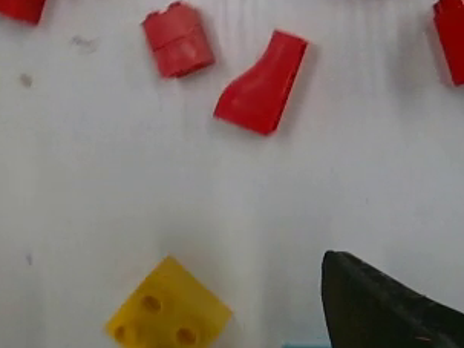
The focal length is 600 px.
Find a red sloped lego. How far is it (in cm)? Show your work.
Pixel: (253, 100)
Endpoints: (243, 126), (279, 31)
Span in pixels = √((279 − 243)² + (126 − 31)²) = 102 px
Actual span ≈ 3.1 cm
Distance from the camera = focal length × actual span ÷ span in pixels = 600 × 3.1 ÷ 102 = 18.2 cm
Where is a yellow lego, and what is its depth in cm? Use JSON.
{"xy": [172, 318], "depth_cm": 20.4}
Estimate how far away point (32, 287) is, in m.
0.24
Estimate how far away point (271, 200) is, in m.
0.21
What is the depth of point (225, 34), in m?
0.20
